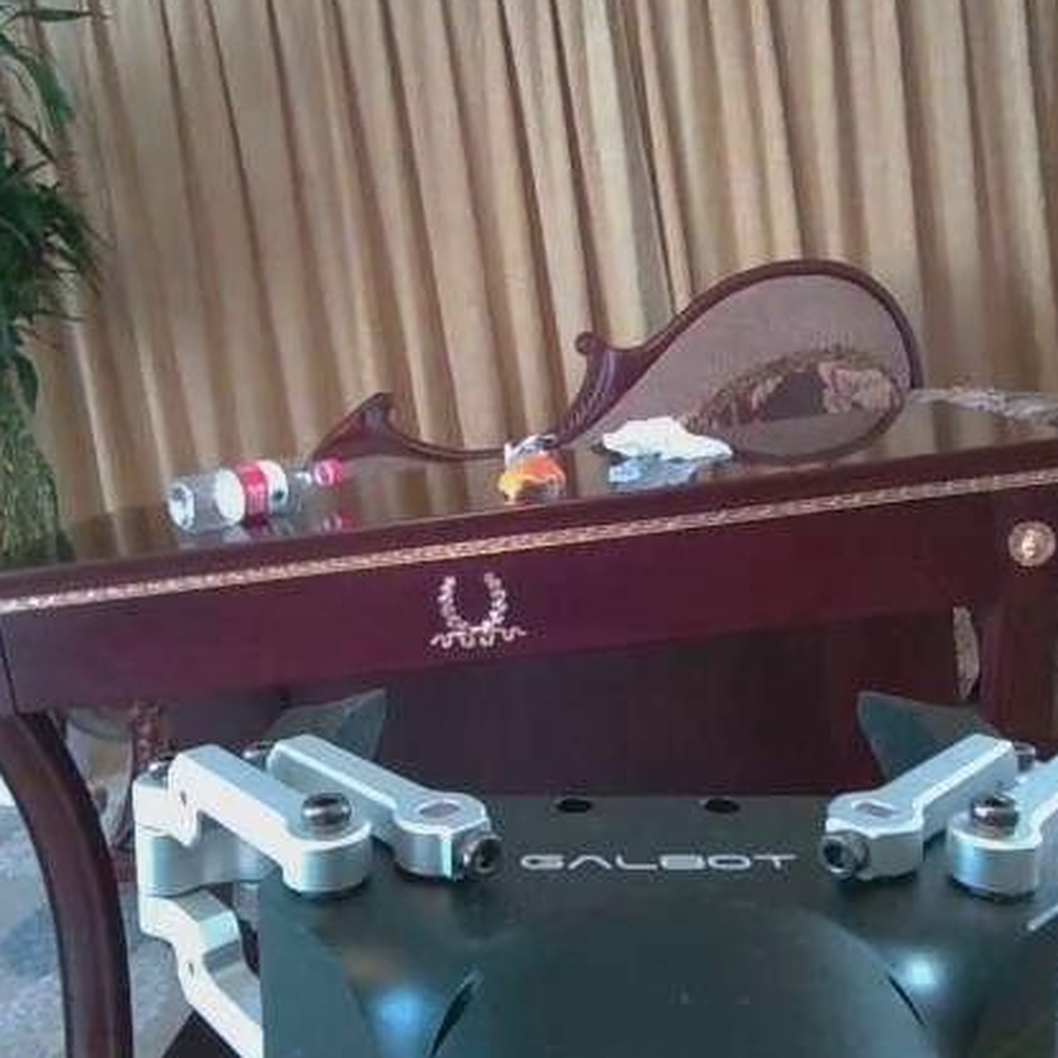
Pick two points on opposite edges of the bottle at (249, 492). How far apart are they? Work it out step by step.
Actual span ≈ 16.6 cm
Opposite edges: (169, 512), (315, 477)
Span in pixels = √((315 − 169)² + (512 − 477)²) = 150 px
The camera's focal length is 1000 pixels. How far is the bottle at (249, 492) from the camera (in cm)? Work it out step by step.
Depth = focal length × actual span ÷ span in pixels = 1000 × 16.6 ÷ 150 = 110.7 cm
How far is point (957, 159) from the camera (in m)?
2.955
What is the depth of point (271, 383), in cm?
315.7
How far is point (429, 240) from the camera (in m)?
3.060
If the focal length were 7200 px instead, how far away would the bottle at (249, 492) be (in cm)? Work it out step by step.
Depth = focal length × actual span ÷ span in pixels = 7200 × 16.6 ÷ 150 = 796.8 cm
